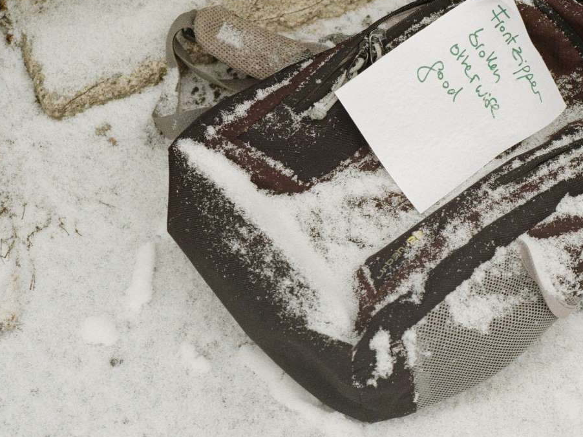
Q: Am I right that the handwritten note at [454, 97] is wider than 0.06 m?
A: yes
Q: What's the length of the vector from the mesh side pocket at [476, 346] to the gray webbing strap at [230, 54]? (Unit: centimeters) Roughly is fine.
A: 32
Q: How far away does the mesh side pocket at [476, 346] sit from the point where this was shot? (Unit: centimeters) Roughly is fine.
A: 74
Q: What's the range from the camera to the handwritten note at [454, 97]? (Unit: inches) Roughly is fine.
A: 31
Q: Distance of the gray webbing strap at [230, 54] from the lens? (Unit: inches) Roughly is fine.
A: 32
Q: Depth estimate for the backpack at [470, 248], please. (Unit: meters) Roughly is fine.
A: 0.75
